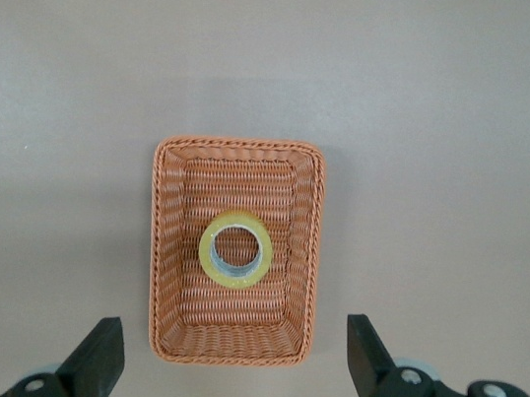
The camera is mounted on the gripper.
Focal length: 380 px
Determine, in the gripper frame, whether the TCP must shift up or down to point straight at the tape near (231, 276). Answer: down
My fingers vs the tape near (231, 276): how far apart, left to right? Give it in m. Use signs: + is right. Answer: -0.03
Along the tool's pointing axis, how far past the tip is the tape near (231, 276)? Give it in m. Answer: 0.41
